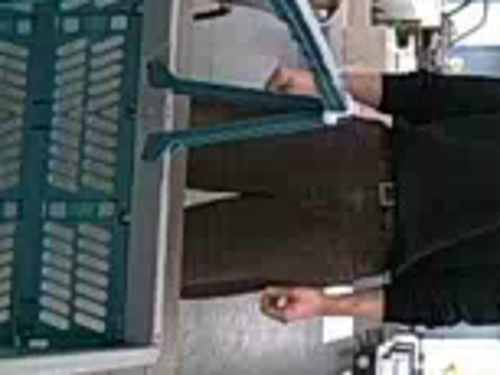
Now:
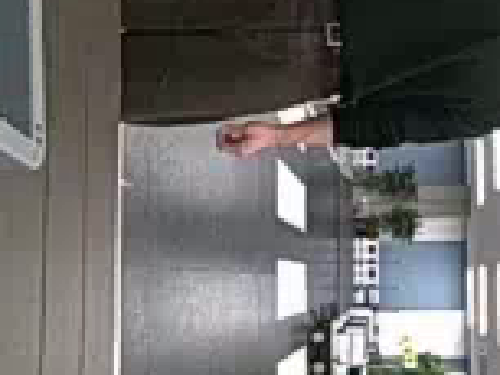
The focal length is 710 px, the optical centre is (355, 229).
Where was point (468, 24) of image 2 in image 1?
moved
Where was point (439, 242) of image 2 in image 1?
hidden
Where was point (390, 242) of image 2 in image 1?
hidden
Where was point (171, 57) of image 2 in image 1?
moved
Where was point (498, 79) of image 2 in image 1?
moved
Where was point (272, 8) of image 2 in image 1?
moved
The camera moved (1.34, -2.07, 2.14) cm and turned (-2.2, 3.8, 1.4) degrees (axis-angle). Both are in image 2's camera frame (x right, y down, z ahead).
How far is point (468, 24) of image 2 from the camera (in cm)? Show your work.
Same point in image 1: it moved, so can't triangulate
Depth ≈ 133.8 cm
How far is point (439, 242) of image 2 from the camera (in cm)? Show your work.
Same point in image 1: hidden, so can't triangulate
Depth ≈ 965.4 cm
